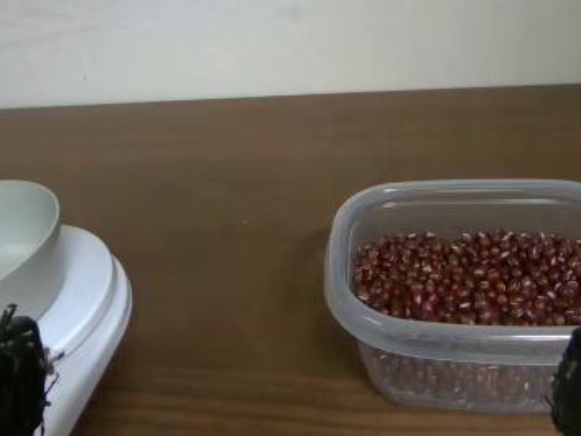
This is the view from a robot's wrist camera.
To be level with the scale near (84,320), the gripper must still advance 155 mm.
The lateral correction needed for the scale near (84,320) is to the left.
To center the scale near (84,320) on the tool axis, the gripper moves 124 mm to the left and 133 mm down.
